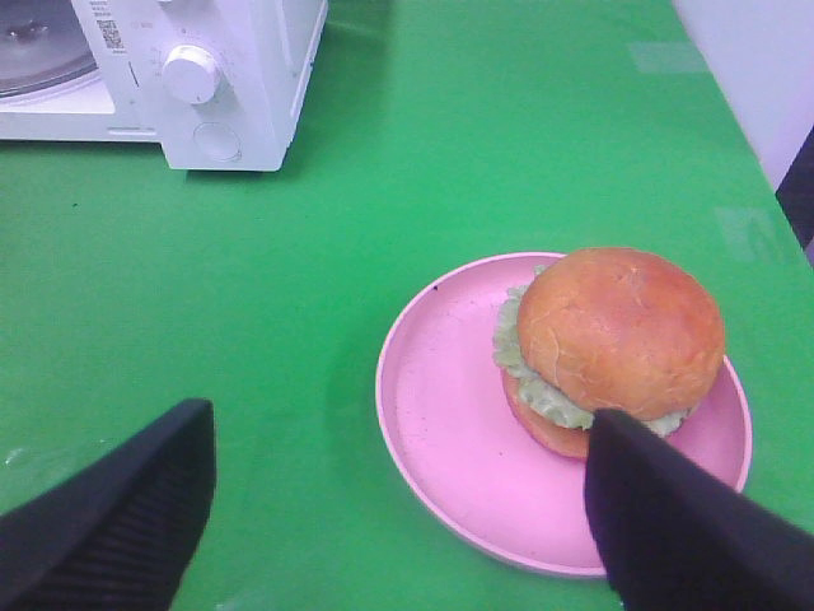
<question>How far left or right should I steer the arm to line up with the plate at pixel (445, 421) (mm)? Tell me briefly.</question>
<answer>22 mm to the right.</answer>
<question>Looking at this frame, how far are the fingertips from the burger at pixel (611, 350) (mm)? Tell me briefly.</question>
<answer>roughly 207 mm</answer>
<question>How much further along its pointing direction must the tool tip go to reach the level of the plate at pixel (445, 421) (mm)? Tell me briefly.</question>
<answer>Approximately 224 mm.</answer>
